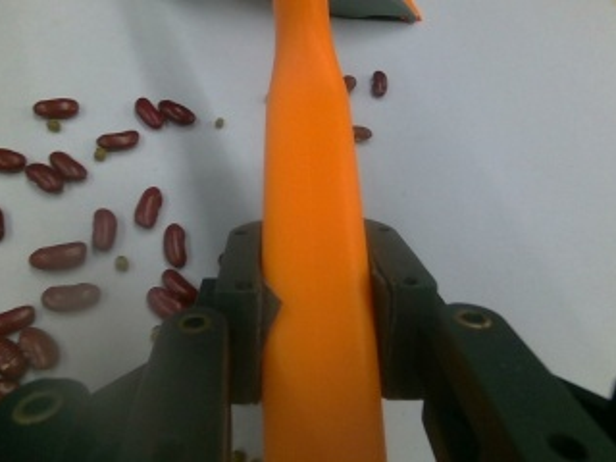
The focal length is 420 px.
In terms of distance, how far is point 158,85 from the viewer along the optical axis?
178 mm

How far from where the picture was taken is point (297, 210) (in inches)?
3.31

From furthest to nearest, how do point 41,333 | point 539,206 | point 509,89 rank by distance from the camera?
point 509,89, point 539,206, point 41,333

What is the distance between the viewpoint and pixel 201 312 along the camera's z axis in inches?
2.82

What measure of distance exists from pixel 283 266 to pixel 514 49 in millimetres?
246

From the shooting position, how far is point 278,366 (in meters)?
0.07

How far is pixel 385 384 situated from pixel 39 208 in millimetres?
129

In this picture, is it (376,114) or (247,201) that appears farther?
(376,114)

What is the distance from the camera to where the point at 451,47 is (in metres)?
0.24

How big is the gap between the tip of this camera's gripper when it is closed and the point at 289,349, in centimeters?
4.0

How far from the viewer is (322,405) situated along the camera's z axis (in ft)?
0.23

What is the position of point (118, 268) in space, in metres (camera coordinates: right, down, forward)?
(-0.064, 0.013, 0.137)

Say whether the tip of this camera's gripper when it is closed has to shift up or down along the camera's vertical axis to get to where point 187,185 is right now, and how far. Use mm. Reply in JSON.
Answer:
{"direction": "up", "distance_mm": 24}

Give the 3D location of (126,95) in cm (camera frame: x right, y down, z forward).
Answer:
(-7.8, -5.8, 17.1)

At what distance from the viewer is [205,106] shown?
0.18 metres

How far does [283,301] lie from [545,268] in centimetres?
14.9

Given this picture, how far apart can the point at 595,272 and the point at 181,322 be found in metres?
0.19

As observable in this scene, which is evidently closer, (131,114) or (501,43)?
(131,114)

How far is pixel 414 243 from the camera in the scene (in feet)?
0.57

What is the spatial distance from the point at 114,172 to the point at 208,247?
0.05 meters

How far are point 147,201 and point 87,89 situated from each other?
0.206 feet

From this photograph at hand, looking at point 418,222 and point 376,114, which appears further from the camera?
point 376,114

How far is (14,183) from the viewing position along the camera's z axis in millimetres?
140

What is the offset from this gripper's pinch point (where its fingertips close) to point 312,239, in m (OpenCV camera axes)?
(0.002, -0.005, -0.030)

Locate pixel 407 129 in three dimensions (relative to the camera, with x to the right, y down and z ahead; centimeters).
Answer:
(4.7, -4.8, 20.4)

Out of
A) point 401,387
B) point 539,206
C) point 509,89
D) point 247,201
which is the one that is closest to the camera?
point 401,387

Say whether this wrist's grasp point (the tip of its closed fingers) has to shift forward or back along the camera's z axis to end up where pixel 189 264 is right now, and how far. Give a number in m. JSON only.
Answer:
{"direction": "forward", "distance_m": 0.032}
